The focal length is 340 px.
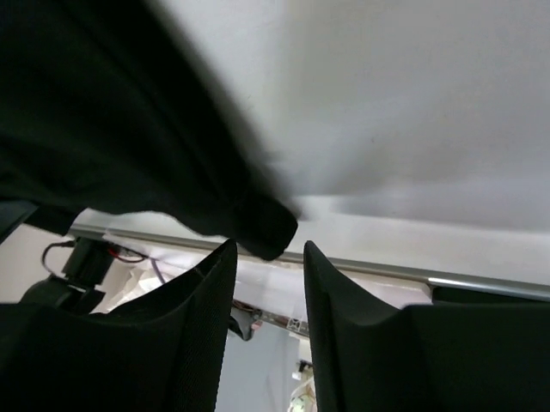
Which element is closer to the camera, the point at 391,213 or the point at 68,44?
the point at 68,44

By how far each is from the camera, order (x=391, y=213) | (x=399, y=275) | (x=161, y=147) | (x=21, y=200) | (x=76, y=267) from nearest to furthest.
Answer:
(x=161, y=147), (x=391, y=213), (x=399, y=275), (x=21, y=200), (x=76, y=267)

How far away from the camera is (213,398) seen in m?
0.103

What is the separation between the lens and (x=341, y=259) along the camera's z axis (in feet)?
0.730

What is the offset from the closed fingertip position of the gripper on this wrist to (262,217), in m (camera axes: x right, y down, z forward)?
(-0.003, -0.013, 0.004)

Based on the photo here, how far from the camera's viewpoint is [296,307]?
58.8 cm

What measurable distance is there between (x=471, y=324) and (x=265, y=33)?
69 mm

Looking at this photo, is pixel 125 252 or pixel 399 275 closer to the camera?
pixel 399 275

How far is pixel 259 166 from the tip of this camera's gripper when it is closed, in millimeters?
36

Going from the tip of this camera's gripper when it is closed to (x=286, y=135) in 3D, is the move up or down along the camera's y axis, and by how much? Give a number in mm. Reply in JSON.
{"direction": "up", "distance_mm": 41}

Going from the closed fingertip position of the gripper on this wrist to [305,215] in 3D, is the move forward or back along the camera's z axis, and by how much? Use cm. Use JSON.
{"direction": "forward", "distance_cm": 2.2}

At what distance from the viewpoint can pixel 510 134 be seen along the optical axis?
0.262 feet

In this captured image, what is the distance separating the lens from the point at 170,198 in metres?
0.128

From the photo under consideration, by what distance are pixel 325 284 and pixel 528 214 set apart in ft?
0.235

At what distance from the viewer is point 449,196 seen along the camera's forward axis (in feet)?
0.369

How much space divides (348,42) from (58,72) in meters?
0.073

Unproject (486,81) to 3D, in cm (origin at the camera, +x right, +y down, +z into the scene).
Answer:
(4.2, -2.5, 6.9)

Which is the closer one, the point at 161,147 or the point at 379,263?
the point at 161,147

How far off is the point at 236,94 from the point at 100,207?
0.128 m

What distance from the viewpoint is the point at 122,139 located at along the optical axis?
103mm

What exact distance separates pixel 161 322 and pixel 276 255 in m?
0.111

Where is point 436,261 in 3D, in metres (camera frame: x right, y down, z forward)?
(0.080, 0.030, 0.174)

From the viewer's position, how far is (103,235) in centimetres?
47.0

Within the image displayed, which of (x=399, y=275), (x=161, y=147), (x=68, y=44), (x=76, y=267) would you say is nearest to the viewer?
(x=68, y=44)

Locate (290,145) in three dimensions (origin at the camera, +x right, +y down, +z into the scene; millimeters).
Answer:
(2, -20, 115)

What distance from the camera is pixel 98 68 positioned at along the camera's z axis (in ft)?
0.267
